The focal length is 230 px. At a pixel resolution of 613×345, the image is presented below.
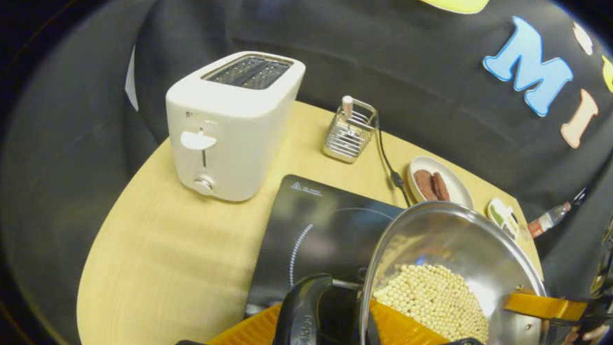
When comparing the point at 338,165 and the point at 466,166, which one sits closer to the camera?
the point at 338,165

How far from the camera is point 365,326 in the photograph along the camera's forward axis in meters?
0.084

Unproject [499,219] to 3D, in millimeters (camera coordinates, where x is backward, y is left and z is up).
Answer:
(-478, -592, -144)

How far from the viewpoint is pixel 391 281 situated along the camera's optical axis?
0.611 feet

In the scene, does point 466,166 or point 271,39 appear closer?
point 271,39

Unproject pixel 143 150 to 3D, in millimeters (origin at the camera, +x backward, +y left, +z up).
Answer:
(-637, 586, 110)

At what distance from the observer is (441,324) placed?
149 millimetres

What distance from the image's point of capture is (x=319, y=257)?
0.758ft

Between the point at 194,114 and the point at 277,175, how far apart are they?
0.214 m

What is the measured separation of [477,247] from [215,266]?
34.1cm

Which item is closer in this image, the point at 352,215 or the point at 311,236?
the point at 311,236

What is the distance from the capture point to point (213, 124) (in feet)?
0.627

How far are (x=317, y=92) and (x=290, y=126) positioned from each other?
162 millimetres

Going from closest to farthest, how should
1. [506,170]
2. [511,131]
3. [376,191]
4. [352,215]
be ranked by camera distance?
[352,215]
[376,191]
[511,131]
[506,170]

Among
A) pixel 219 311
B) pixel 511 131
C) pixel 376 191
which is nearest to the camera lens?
pixel 219 311

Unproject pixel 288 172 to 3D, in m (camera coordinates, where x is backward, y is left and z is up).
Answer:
(-0.389, 0.032, 0.000)

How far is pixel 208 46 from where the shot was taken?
0.467m

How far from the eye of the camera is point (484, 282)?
0.194 meters

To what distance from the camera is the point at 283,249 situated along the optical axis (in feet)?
0.749

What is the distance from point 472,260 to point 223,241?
338 millimetres

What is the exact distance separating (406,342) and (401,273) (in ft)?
0.489

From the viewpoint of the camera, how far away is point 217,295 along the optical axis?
209mm

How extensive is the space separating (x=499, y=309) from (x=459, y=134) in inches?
23.67
